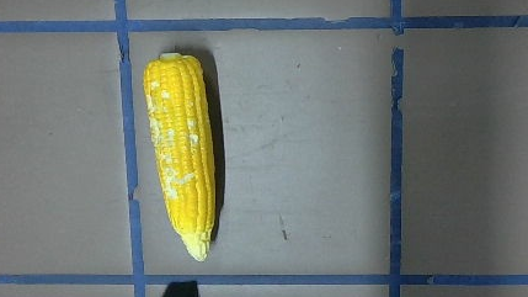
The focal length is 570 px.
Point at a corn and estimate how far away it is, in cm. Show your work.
Position in the image: (175, 90)
Edges: (169, 53), (199, 260)
Apparent span = sqrt((199 - 169)^2 + (260 - 53)^2) = 209 px
True span ≈ 18.4 cm
Distance from the camera = focal length * true span / apparent span = 570 * 18.4 / 209 = 50.2 cm
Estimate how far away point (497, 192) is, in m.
0.515
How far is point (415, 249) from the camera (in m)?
0.526
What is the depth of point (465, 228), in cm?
52.2
